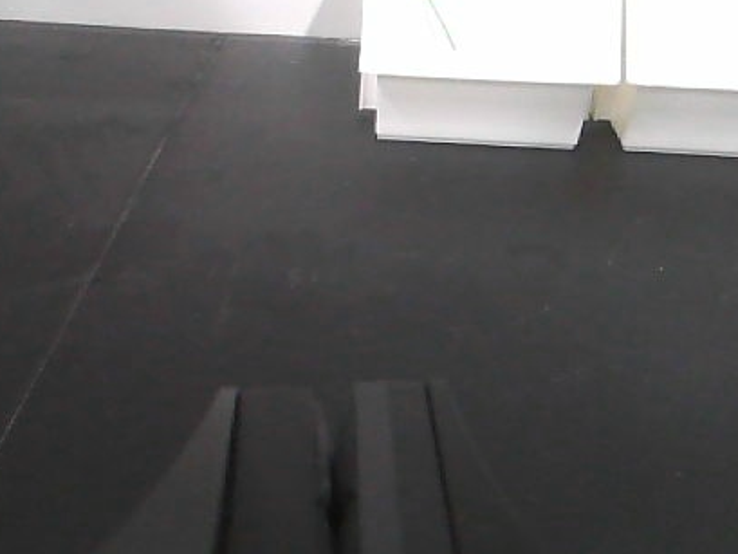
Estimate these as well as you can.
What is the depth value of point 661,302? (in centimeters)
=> 43.1 centimeters
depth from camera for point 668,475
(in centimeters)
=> 33.7 centimeters
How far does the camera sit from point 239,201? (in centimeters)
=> 49.2 centimeters
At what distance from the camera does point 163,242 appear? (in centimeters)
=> 45.0 centimeters
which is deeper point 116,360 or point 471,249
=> point 471,249
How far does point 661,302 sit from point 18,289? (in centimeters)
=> 30.1 centimeters
